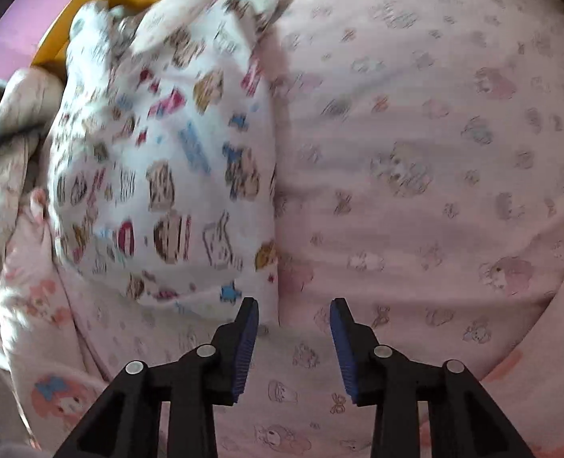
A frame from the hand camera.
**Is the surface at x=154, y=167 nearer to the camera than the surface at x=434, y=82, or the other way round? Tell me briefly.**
The surface at x=434, y=82, I think.

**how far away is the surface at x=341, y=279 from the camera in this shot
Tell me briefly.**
Roughly 13.8 centimeters.

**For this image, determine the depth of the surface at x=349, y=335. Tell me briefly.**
8.4 centimeters from the camera.

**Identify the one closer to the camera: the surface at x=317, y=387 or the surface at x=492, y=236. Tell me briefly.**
That would be the surface at x=492, y=236.

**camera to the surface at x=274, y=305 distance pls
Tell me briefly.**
14.7 centimeters from the camera.

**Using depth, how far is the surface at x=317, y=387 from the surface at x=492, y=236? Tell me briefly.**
About 14.6 centimeters apart.

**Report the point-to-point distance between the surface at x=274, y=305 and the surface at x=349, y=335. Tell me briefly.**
Estimated: 7.0 centimeters.

